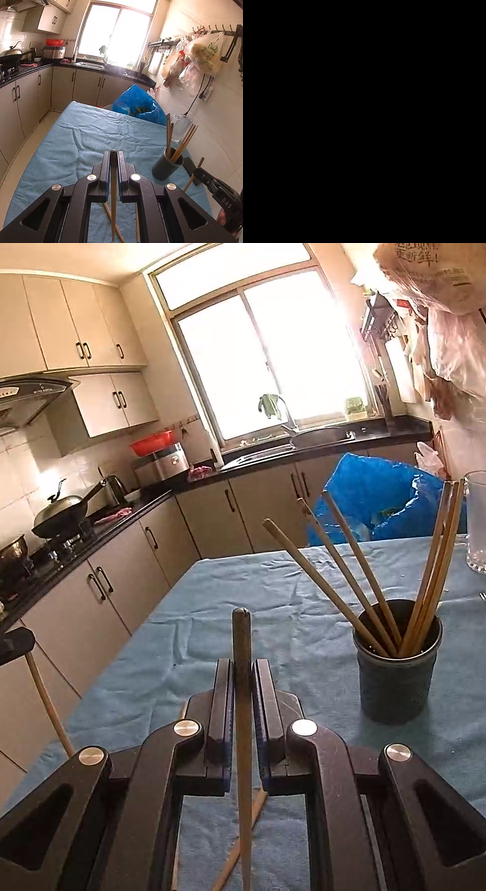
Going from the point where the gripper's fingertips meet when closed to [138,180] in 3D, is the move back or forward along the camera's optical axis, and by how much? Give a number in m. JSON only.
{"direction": "back", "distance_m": 0.058}

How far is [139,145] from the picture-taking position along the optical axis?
1.613 ft

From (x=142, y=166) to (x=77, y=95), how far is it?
4.708ft

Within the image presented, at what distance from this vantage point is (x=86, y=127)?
1.566 ft

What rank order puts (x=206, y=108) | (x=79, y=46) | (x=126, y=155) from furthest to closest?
1. (x=79, y=46)
2. (x=206, y=108)
3. (x=126, y=155)

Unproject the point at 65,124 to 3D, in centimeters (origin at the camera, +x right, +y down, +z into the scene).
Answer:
(-23.5, 0.9, 44.5)

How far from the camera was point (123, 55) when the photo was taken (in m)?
1.829

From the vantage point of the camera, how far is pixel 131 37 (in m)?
1.638

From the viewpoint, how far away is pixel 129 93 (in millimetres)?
861

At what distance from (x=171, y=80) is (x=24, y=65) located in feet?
5.396

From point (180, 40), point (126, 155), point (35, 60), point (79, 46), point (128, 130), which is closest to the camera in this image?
point (126, 155)

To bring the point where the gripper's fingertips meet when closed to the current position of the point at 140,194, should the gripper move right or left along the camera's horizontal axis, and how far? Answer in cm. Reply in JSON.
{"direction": "right", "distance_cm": 2.1}

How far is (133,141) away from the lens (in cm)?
50.4

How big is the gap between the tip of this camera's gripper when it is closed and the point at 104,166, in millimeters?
39

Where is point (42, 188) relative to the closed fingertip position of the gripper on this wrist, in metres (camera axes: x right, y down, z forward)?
(-0.191, 0.133, 0.077)

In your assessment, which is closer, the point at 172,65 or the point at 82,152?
the point at 82,152

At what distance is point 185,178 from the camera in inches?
15.81

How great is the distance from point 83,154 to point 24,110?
1040 millimetres

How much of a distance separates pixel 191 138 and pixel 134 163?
1.793 ft

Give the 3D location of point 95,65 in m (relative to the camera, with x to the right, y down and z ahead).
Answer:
(-0.389, -0.892, 1.625)

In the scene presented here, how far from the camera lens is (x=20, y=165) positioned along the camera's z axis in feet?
2.468

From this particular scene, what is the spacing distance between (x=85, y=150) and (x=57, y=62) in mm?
1495

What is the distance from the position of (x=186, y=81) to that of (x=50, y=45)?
75.50 inches

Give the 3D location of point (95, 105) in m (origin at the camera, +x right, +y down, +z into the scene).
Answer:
(-0.368, -0.231, 1.629)

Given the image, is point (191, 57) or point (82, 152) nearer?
point (82, 152)

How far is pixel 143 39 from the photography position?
65.28 inches

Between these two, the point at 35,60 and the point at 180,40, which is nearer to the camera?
the point at 180,40
